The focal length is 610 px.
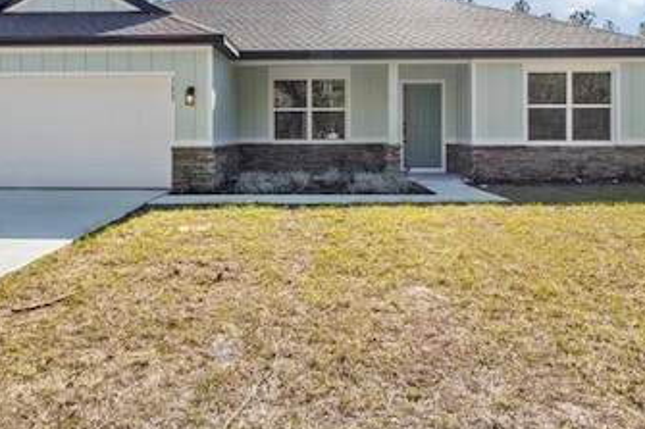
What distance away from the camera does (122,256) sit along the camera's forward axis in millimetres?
5928

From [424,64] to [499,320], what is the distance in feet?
33.5

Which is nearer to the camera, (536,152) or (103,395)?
(103,395)

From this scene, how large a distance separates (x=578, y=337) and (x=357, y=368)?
1.48 metres

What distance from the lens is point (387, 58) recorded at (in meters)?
12.1

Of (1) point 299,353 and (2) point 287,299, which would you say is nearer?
(1) point 299,353

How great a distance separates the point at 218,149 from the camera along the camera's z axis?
11.1 meters

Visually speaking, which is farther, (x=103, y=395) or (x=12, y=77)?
(x=12, y=77)

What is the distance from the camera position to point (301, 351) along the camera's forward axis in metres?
3.77

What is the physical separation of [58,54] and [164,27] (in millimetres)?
1906

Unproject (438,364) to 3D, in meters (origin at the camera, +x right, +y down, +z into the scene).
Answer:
(0.65, 0.84, 3.63)

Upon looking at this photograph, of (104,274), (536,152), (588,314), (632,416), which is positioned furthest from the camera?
(536,152)

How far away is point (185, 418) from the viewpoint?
3002 millimetres

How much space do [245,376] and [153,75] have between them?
26.5 ft

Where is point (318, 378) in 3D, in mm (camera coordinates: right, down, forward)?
(-31, 880, 3442)

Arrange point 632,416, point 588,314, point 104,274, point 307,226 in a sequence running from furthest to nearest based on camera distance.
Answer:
point 307,226
point 104,274
point 588,314
point 632,416

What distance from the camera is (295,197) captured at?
9968mm

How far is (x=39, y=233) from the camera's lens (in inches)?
277

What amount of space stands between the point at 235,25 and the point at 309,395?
467 inches

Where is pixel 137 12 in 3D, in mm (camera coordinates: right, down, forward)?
(-3601, -3931, 11257)

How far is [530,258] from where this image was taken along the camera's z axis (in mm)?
5913

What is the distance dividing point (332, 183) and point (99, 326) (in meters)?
7.85

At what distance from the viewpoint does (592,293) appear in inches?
193
